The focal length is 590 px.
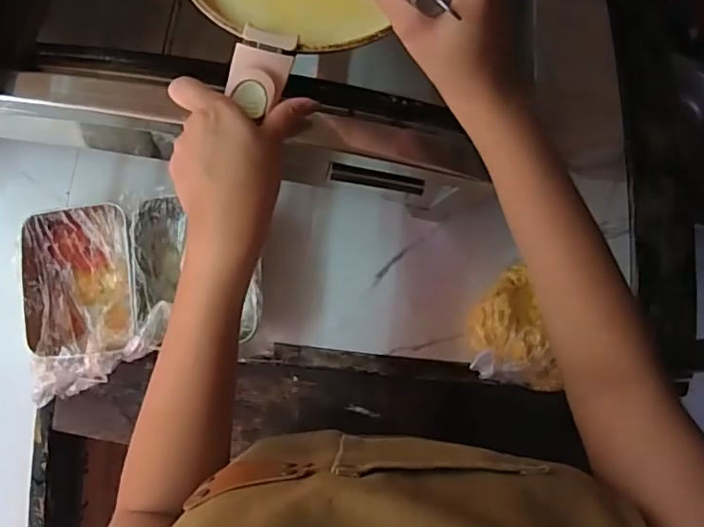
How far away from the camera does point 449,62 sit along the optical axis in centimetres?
32.2

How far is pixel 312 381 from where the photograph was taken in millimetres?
542

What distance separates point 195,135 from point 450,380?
33.9 centimetres

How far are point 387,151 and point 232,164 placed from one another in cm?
19.1

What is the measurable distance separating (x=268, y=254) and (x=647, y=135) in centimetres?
45.5

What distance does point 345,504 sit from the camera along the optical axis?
0.243 meters

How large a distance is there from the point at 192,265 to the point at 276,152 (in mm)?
90

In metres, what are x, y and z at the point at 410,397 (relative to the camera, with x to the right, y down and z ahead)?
(0.057, 0.126, 0.551)

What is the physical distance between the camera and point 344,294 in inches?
21.98

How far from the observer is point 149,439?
347mm

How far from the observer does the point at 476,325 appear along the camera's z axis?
54.6cm

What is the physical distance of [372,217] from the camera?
574mm

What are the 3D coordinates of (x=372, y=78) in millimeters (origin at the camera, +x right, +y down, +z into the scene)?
(24, -190, 588)

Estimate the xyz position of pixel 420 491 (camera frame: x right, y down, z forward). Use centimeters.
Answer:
(3.4, 10.5, 25.9)

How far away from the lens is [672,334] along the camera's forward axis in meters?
0.597

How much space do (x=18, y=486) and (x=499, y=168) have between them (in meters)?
0.518

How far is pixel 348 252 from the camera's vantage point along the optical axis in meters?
0.565

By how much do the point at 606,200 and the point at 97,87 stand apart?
0.529m
